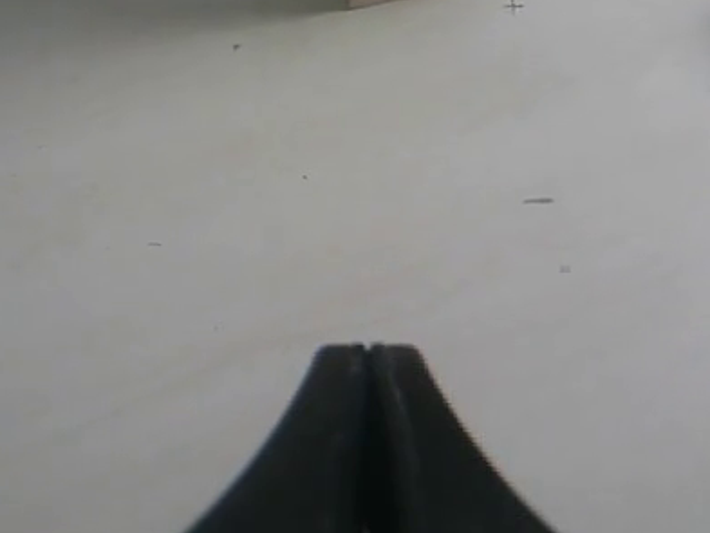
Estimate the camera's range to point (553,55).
around 414 mm
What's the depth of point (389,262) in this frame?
around 363 mm
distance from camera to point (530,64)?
around 410 mm
